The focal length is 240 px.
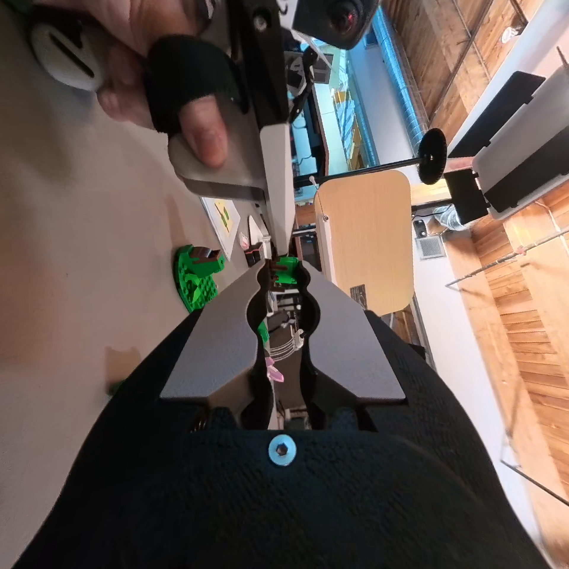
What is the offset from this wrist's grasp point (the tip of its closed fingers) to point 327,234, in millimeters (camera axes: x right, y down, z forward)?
(93, -94, 358)

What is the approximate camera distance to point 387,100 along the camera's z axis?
4549 millimetres

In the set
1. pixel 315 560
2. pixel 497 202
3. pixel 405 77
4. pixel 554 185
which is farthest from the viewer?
pixel 405 77

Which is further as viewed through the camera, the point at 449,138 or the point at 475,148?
the point at 449,138

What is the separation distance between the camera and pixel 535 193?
55.7cm

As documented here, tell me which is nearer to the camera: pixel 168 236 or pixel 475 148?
pixel 168 236

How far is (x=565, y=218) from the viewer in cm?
245.5

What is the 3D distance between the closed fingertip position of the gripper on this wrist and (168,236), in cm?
11.9

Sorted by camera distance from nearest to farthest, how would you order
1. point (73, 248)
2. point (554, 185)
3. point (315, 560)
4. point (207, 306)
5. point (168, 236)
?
1. point (315, 560)
2. point (207, 306)
3. point (73, 248)
4. point (168, 236)
5. point (554, 185)

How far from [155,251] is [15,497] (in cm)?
14.3

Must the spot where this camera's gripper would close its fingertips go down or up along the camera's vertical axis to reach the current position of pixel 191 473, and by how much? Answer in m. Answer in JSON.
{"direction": "down", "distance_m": 0.051}

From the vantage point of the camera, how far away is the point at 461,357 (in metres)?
3.512

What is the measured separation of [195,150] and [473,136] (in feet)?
2.712

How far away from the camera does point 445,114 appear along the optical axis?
150.13 inches

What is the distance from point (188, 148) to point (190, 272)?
4.98 inches

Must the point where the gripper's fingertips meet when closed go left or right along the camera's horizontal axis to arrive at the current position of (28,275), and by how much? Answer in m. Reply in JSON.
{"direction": "left", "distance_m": 0.107}

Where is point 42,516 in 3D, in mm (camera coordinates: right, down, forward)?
(-94, 90, 92)

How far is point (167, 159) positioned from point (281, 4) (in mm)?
145

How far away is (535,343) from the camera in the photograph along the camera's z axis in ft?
9.823

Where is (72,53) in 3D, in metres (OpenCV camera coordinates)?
(-0.101, -0.110, 0.114)

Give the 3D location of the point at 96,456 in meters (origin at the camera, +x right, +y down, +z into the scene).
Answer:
(-0.042, 0.038, 0.053)

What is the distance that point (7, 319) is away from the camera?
91 mm

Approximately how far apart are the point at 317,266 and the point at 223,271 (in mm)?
2363

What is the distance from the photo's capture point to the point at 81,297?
12.2cm

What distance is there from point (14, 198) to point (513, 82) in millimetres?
826

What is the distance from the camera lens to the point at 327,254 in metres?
0.527

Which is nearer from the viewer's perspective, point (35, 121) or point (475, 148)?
point (35, 121)
